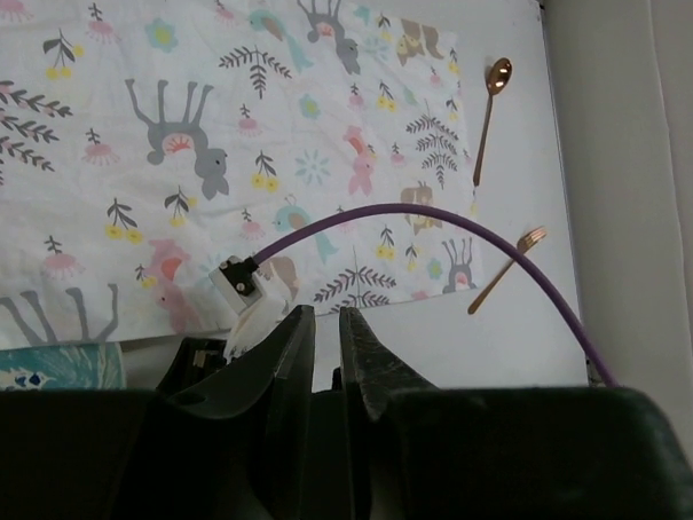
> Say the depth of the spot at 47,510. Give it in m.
0.028
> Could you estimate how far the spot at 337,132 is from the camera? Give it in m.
0.478
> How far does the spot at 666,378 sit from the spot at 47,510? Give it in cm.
91.8
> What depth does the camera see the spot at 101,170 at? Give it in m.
0.332
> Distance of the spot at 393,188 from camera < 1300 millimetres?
Yes
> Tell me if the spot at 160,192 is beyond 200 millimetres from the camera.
Yes
